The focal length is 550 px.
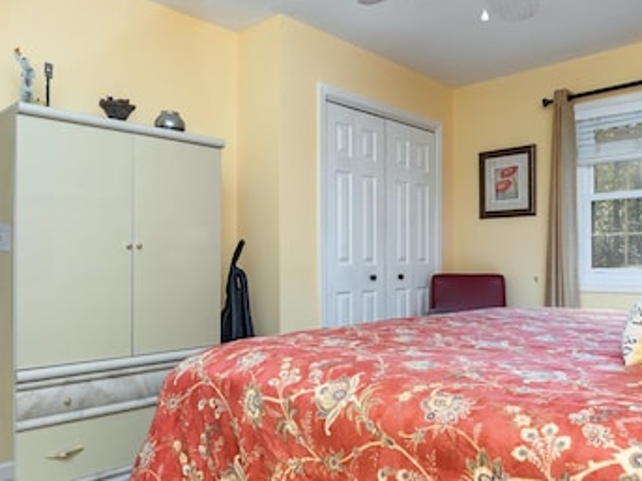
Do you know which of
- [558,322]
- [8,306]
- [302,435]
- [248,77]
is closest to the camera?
[302,435]

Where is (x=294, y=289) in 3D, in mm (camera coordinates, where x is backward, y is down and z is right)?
(-3419, 304, -149)

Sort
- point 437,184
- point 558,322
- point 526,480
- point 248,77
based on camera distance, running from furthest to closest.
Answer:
point 437,184 > point 248,77 > point 558,322 > point 526,480

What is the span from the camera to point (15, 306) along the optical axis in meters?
2.42

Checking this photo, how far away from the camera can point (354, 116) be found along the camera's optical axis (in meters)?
3.91

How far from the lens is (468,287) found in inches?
166

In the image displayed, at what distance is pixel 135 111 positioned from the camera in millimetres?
3273

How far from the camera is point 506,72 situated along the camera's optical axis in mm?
4307

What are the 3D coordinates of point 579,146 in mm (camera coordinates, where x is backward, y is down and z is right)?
(-3962, -686, 1909)

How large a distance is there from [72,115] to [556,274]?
10.3 ft

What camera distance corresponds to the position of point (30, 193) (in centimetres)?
248

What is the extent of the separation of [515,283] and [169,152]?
2774 mm

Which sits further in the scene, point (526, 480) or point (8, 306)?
point (8, 306)

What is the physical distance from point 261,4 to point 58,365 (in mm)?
2235

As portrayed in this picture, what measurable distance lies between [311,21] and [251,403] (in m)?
2.83

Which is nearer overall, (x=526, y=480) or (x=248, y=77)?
(x=526, y=480)

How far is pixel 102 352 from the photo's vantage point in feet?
8.66

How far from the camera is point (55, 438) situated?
246cm

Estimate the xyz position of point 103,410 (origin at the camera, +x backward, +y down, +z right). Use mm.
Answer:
(-2612, 788, -987)

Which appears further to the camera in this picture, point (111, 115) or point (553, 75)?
point (553, 75)

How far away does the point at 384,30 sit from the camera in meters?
3.64

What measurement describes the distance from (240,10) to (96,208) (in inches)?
60.4

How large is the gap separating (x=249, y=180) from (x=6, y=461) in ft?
6.39
